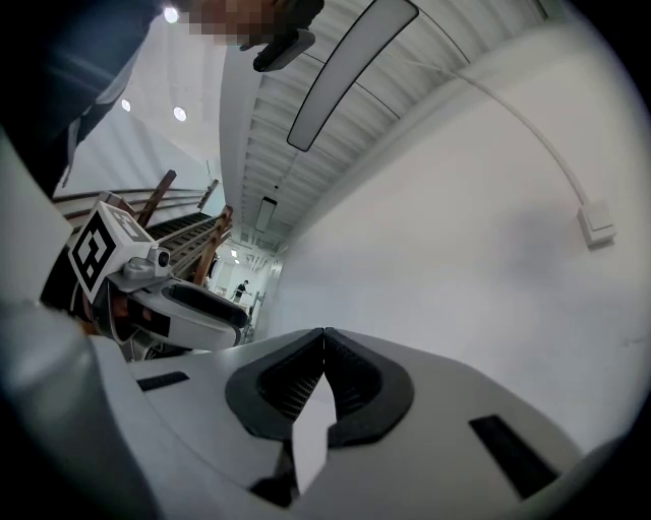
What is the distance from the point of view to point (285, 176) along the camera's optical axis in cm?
181.3

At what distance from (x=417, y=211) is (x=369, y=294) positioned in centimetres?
41.9

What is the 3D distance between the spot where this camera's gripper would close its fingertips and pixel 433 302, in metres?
0.475

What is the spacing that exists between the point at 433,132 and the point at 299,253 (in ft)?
5.843

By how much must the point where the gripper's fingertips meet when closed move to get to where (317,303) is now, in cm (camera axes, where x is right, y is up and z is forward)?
(-4.7, -28.8, 99.1)

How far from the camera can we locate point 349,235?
3.375 ft

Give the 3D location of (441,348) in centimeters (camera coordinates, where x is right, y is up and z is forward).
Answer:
(33.3, -26.4, 33.9)

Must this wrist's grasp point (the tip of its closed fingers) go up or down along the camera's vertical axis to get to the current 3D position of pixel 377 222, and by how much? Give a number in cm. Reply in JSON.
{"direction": "up", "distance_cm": 23.6}

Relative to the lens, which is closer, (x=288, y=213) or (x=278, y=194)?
(x=278, y=194)

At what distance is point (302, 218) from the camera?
2.633 metres

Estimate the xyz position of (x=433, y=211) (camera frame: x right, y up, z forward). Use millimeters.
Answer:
(418, 173, 512)

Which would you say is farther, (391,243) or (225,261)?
(225,261)

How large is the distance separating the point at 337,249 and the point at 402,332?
2.424 feet

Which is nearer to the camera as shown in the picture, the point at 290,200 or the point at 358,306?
the point at 358,306

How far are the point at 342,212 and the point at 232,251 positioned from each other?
4056mm

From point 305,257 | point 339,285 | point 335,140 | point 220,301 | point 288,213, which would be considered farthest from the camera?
point 288,213

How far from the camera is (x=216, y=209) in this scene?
390.1 cm

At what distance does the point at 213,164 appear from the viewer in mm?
2889

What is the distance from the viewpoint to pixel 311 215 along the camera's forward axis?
214.6cm

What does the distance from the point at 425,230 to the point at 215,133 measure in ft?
11.119

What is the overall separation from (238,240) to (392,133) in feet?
13.894

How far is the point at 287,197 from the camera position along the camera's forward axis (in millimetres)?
2241

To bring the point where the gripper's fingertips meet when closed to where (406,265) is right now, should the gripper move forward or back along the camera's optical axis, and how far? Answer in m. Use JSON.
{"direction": "forward", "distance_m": 0.453}

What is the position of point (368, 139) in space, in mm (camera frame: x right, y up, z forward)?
(387, 1045, 1157)

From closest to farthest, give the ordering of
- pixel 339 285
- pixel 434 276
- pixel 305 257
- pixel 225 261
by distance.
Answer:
1. pixel 434 276
2. pixel 339 285
3. pixel 305 257
4. pixel 225 261

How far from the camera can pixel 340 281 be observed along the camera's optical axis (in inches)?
36.76

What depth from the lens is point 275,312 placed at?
2.087m
